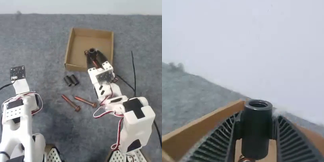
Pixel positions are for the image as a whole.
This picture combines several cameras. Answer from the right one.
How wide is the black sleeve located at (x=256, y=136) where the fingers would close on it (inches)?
Maybe 0.8 in.
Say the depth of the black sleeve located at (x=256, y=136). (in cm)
It's roughly 11.0 cm from the lens.
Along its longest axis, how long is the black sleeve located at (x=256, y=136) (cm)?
3.8 cm or so.
